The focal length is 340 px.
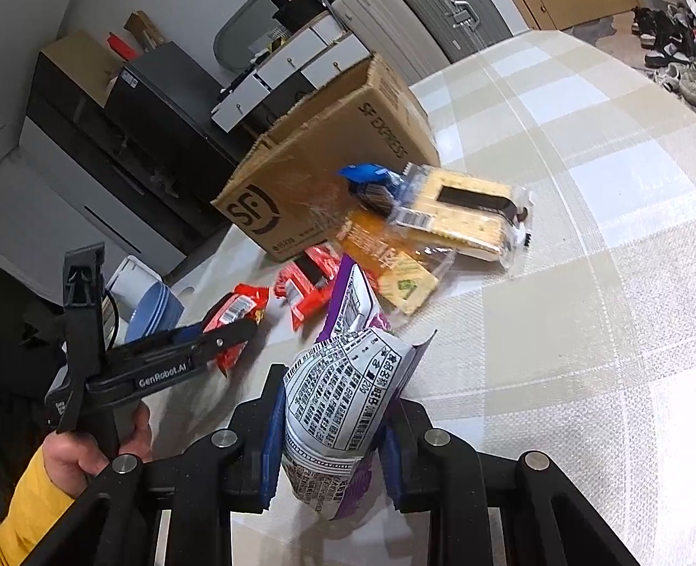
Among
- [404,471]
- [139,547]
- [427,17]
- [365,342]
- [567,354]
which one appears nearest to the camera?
[139,547]

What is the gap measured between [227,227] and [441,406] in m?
2.869

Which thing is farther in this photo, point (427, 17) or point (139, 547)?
point (427, 17)

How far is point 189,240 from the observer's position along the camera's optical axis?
2.992 m

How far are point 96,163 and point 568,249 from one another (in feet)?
11.277

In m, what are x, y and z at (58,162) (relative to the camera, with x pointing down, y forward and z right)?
(-1.231, 2.224, -2.840)

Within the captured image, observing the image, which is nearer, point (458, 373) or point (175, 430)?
point (458, 373)

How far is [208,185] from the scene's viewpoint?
237.1 cm

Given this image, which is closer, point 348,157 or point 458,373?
point 458,373

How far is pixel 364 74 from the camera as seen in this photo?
1.153 feet

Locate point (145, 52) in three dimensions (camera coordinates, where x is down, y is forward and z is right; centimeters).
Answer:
(-183.2, 179.5, -154.1)

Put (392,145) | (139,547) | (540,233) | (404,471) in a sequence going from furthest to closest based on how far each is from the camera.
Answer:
(392,145) > (540,233) > (404,471) > (139,547)

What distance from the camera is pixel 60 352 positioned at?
3.566 ft

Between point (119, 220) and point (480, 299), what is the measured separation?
3586 millimetres

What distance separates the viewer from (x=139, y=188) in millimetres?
2528

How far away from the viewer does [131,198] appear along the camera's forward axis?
2623 millimetres

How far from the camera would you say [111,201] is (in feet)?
8.582

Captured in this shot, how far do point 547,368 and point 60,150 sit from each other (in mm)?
3752

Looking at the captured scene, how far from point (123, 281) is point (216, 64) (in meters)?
1.985

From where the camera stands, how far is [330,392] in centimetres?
8.9

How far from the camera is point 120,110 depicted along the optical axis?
1840 millimetres

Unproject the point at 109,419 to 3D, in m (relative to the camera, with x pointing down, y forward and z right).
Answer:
(0.102, 0.190, -0.179)

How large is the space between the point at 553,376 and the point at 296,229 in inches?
11.37
